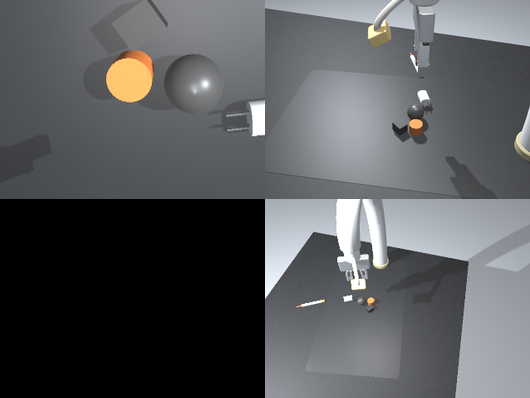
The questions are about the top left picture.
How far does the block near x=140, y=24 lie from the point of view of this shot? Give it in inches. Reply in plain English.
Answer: The camera is separated from the block near x=140, y=24 by 8.3 inches.
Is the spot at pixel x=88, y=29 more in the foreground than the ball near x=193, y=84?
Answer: no
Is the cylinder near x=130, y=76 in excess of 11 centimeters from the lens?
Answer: yes
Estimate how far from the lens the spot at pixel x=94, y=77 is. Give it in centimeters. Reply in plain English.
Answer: In camera coordinates, the spot at pixel x=94, y=77 has a depth of 25.5 centimeters.
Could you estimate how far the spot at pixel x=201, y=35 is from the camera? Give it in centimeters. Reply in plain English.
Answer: Looking through the camera, the spot at pixel x=201, y=35 is about 23.1 centimeters away.
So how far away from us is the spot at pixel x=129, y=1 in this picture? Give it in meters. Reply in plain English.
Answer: From the lens, the spot at pixel x=129, y=1 is about 0.229 meters away.
